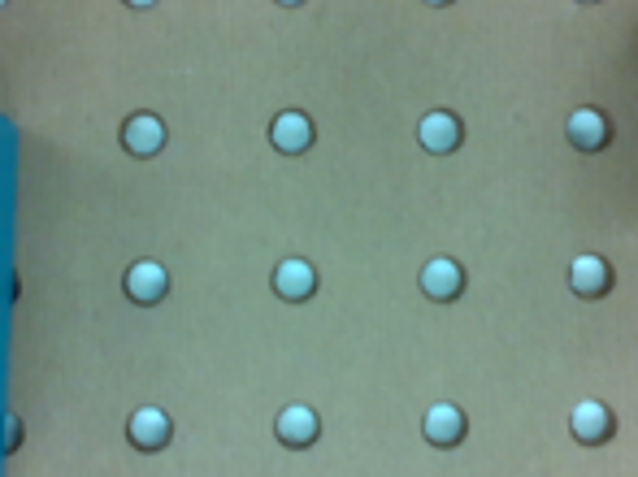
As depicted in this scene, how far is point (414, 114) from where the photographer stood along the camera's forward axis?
21.8cm

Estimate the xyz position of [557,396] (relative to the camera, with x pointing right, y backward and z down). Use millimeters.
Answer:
(39, -218, 26)

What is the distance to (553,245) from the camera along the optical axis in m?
0.218

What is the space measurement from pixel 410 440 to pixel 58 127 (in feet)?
0.253

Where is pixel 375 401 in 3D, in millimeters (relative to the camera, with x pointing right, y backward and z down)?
(9, -218, 27)

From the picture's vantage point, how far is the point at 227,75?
0.218 m

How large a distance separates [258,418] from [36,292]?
4.2 cm

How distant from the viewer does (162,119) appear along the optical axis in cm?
21.8

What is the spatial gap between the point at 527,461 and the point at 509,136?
5.4 centimetres

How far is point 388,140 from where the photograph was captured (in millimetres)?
218

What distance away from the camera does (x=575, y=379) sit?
218 millimetres

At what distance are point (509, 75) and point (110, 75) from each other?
65 mm

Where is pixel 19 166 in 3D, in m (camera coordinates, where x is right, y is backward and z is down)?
(-0.049, -0.217, -0.012)

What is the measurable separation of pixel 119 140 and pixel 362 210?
41mm

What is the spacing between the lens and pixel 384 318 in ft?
0.715

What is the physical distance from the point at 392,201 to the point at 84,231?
0.051 metres

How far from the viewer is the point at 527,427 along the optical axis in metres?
0.218

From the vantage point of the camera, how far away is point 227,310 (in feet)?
0.714
